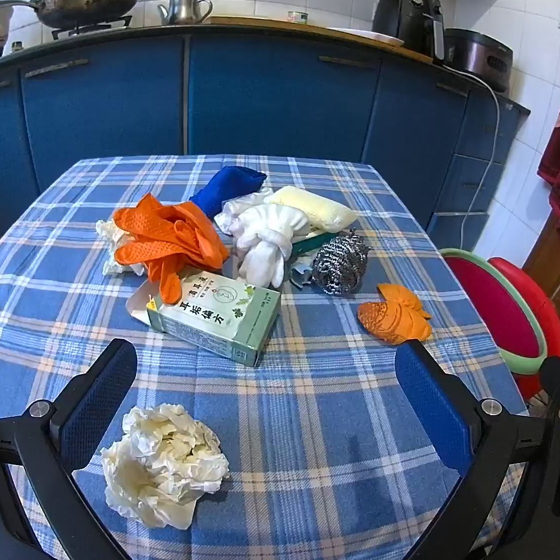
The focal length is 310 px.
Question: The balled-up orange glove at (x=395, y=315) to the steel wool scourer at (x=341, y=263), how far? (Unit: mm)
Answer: 62 mm.

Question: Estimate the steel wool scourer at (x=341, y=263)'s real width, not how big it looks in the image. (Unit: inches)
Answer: 1.8 in.

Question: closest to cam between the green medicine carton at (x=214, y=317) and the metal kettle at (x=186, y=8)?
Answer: The green medicine carton.

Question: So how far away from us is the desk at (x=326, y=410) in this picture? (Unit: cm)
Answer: 18.3 cm.

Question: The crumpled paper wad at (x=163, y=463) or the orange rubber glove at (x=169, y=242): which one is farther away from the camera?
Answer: The orange rubber glove.

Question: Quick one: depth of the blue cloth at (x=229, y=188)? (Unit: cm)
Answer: 32.8 cm.

